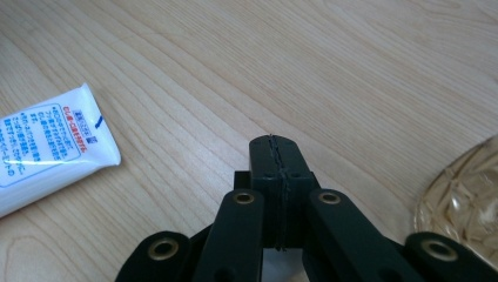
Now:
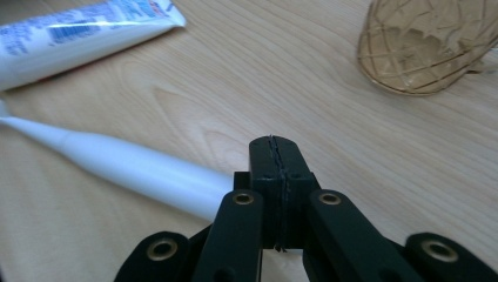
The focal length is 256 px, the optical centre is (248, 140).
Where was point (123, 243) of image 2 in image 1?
out of view
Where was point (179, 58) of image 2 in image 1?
[108, 230]
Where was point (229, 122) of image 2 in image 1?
out of view
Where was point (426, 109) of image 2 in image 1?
out of view
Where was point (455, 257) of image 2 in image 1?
on the gripper
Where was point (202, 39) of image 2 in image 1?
[150, 185]
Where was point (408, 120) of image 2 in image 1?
out of view
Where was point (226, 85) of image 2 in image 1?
out of view
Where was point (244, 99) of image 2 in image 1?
out of view
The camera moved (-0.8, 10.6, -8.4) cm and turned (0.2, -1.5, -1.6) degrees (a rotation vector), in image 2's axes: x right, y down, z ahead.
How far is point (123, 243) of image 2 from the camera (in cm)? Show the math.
In image 1: out of view, so can't triangulate
Estimated depth: about 13.6 cm
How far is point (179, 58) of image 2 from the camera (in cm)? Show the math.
In image 1: (108, 230)
Lens distortion: small
Corrected for the turn = (108, 230) rotated by (-0.2, 1.5, 1.6) degrees = (114, 226)
Shift in y = 226 - 58 = 168 px
Pixels from centre = 226 - 140 = 86 px
Depth = (focal length * move down - pixels from centre * move ahead) / shift = (256 * 10.6 - 86 * (-8.4)) / 168 = (2713.6 - (-722.4)) / 168 = 3436 / 168 = 20.5 cm
